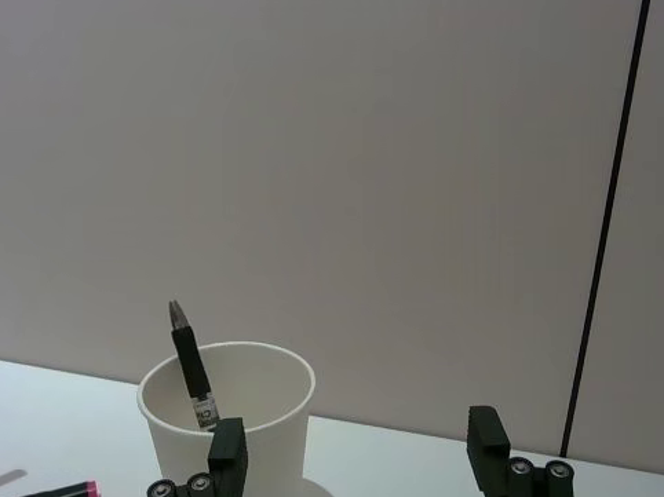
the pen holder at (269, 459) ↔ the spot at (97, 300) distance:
31 cm
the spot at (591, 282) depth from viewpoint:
35 cm
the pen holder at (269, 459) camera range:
22 cm
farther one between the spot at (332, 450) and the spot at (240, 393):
the spot at (332, 450)
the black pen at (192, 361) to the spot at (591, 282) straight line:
26 cm
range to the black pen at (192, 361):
30 cm
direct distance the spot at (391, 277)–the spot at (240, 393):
13 cm
